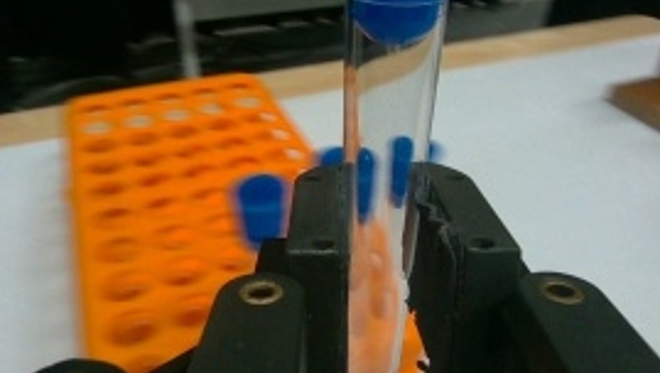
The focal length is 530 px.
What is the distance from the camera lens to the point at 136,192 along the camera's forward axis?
256 mm

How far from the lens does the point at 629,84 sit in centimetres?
44.9

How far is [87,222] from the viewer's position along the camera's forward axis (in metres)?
0.237

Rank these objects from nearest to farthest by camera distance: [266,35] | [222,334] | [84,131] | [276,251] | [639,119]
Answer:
1. [222,334]
2. [276,251]
3. [84,131]
4. [639,119]
5. [266,35]

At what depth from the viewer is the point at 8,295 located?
0.869 ft

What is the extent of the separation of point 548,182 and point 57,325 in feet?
0.993

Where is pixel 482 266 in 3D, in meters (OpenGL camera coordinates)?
(0.021, -0.011, -0.073)

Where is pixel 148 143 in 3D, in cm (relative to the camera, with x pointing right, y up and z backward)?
(-10.4, 2.4, -30.4)

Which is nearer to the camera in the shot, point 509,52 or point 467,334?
point 467,334

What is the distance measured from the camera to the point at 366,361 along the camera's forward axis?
95 millimetres

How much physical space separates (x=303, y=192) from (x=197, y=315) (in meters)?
0.127

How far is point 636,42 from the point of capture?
575 mm

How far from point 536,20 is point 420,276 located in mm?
2701

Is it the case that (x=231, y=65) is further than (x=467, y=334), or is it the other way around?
(x=231, y=65)

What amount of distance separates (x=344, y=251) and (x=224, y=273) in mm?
145

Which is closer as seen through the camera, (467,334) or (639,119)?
(467,334)

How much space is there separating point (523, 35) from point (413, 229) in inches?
24.47

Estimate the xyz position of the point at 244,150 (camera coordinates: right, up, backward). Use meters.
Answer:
(-0.047, 0.019, -0.289)

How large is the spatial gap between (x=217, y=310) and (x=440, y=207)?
0.038 metres

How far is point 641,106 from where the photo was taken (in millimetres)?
427

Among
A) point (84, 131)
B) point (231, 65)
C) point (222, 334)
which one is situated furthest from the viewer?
point (231, 65)

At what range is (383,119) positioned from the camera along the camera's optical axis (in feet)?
0.238

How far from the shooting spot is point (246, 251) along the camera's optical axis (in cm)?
22.7
